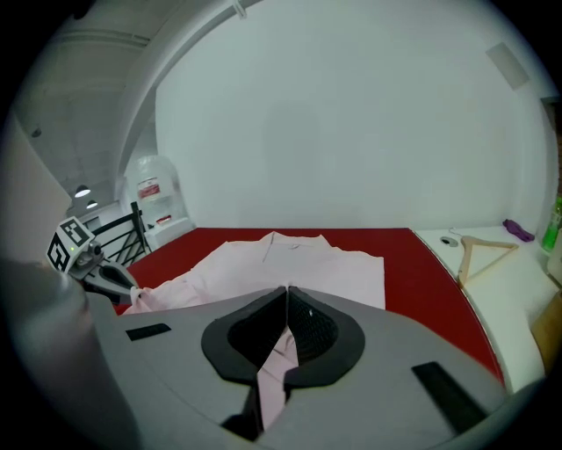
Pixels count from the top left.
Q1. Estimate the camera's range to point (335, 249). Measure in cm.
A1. Roughly 34.6 centimetres

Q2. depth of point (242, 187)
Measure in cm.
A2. Roughly 59.0 centimetres

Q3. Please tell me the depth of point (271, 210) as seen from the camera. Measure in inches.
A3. Roughly 22.7 inches

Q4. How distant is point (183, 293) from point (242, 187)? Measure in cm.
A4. Roughly 48.1 centimetres

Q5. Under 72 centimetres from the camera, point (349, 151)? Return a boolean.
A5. True

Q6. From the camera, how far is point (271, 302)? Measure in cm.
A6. Roughly 8.5 centimetres

